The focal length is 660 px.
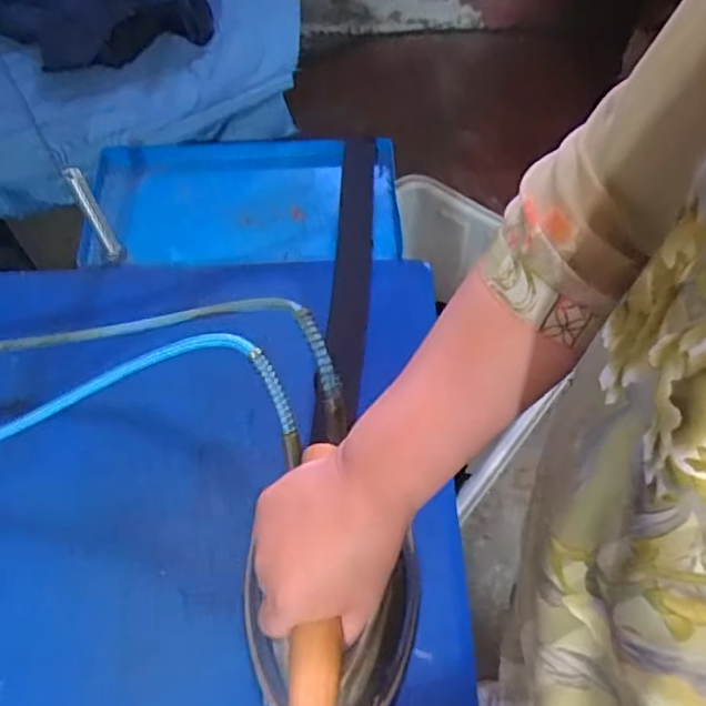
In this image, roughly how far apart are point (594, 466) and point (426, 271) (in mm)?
481

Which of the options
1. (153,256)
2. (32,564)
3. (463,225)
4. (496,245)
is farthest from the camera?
(463,225)

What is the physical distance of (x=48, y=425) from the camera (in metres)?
0.57

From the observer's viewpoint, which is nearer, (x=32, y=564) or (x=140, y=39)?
(x=32, y=564)

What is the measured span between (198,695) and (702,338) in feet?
1.46

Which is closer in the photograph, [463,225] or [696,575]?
[696,575]

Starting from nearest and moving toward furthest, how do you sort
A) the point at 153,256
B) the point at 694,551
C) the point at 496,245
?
1. the point at 694,551
2. the point at 496,245
3. the point at 153,256

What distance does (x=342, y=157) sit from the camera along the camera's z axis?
2.425ft

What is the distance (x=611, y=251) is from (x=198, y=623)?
1.309ft

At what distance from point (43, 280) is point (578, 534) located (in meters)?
0.61

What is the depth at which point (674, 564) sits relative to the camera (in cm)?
19.0

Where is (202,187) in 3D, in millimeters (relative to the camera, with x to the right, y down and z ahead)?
(-168, -185, 735)

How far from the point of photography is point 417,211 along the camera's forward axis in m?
1.32

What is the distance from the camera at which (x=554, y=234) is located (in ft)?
1.15

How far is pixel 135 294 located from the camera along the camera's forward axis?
0.67 m

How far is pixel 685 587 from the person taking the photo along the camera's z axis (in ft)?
0.62

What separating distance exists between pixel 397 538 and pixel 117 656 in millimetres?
261

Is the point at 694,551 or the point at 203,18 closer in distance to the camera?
the point at 694,551

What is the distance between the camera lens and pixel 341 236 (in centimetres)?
66.5

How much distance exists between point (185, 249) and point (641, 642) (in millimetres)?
587

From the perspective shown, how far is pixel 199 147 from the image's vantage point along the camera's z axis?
780 mm

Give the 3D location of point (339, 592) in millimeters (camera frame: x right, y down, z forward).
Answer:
(-8, 138, 380)

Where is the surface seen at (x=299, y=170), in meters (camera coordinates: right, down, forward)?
(-0.062, -0.209, 0.752)
